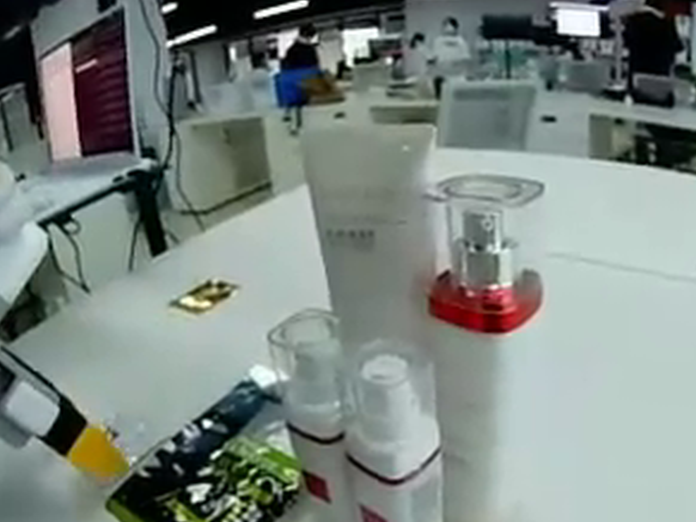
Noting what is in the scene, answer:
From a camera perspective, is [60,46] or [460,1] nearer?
[60,46]

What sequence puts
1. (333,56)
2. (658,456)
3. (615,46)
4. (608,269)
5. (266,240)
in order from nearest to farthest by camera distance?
(658,456), (608,269), (266,240), (615,46), (333,56)

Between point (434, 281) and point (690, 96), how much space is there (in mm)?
3721

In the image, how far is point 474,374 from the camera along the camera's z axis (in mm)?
180

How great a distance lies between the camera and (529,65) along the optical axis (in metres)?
4.499

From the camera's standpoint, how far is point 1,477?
29.1cm

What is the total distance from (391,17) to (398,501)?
589.6 centimetres

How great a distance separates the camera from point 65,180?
0.729 metres

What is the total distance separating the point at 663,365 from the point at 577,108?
7.434 ft

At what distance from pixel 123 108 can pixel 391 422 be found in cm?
67.1

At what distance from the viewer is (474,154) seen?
111.9 centimetres

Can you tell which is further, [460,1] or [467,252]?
[460,1]

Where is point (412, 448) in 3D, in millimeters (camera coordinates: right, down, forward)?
(22, 63, 161)

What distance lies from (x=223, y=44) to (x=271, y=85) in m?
2.535

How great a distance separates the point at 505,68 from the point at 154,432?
17.040 ft

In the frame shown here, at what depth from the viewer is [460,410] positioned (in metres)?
0.189

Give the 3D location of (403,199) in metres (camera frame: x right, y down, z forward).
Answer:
(0.021, -0.024, 0.192)

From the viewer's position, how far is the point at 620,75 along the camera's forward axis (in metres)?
3.302

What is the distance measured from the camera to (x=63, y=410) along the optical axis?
0.242m

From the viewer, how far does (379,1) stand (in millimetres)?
5220

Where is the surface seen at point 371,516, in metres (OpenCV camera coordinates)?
(0.009, 0.097, 0.174)

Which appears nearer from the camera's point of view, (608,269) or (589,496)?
(589,496)

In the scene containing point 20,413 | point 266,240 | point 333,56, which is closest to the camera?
point 20,413
